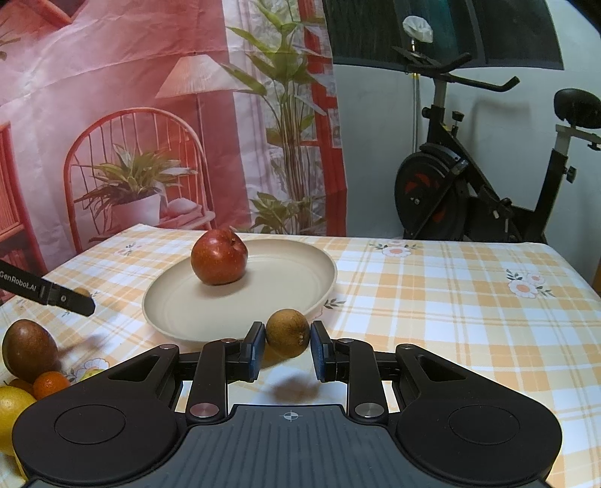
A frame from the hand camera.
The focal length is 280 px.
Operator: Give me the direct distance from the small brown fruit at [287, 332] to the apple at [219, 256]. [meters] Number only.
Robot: 0.167
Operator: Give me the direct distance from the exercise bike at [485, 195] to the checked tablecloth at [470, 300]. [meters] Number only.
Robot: 0.705
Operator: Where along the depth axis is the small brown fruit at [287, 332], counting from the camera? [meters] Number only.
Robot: 0.136
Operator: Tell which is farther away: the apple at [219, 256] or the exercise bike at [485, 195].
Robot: exercise bike
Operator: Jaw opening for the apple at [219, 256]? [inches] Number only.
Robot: 2.5
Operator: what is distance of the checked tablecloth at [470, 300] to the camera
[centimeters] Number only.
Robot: 22.6
